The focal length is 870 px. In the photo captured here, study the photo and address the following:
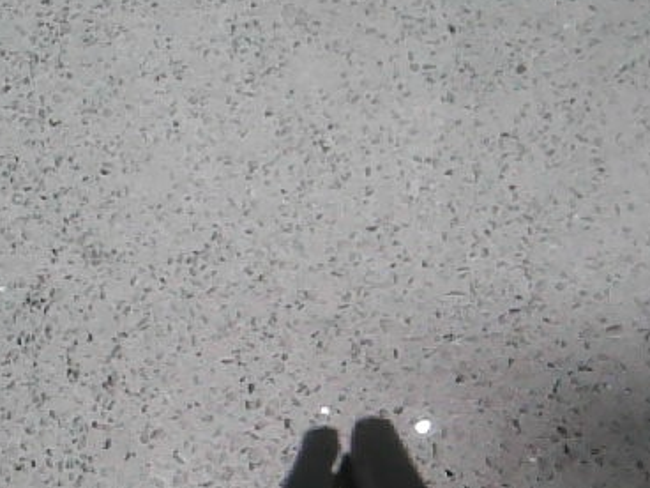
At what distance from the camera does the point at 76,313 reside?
0.870 ft

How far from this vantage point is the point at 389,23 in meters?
0.293

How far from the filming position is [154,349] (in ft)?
0.850

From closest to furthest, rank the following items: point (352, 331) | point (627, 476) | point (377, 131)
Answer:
point (627, 476) → point (352, 331) → point (377, 131)

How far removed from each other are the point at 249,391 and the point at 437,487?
6.0cm

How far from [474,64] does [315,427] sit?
128 mm

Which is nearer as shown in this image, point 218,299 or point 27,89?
point 218,299

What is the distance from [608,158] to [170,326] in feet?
0.473

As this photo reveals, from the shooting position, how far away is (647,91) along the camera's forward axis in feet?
0.909

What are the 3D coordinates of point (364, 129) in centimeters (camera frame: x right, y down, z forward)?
(1.3, -3.7, 28.0)

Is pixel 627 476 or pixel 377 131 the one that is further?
pixel 377 131

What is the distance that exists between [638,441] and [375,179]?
0.108m

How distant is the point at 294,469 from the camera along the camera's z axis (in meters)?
0.097

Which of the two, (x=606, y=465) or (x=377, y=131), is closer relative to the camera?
(x=606, y=465)

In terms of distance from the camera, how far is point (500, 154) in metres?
0.273

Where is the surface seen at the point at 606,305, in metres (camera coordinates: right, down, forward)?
(0.082, 0.018, 0.253)

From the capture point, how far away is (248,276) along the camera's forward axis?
0.265m

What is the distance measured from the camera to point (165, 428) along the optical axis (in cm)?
25.1

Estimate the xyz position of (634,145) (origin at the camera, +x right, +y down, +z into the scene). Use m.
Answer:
(0.097, -0.031, 0.271)

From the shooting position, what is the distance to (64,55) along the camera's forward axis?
11.77 inches

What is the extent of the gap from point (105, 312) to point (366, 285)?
0.261 feet

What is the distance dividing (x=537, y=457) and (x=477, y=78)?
12.1 cm

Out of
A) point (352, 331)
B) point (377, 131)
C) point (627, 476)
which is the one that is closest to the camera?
point (627, 476)
